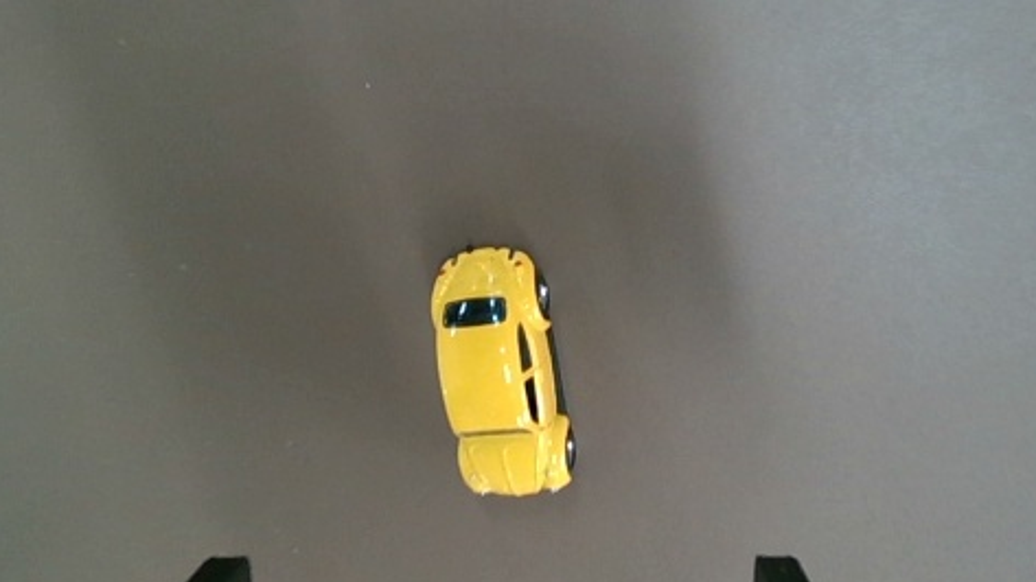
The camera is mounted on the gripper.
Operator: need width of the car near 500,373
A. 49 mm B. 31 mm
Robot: A
